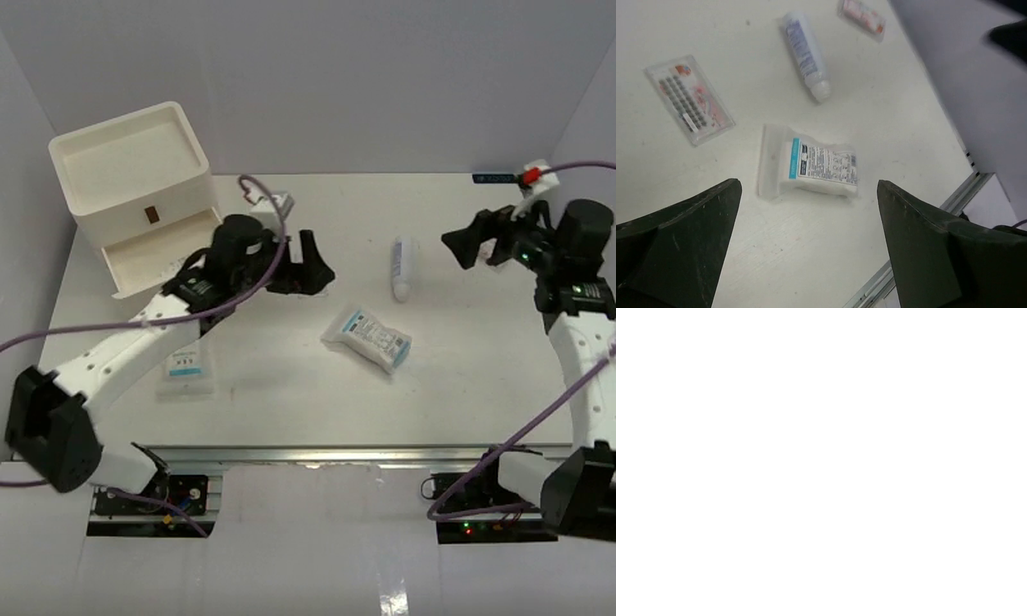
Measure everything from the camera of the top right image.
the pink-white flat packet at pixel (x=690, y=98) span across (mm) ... 69
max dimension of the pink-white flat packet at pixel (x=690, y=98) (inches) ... 4.7
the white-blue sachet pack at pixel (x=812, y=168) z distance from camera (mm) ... 371
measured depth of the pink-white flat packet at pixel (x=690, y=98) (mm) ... 350
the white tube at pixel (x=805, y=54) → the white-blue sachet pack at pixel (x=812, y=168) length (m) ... 0.191
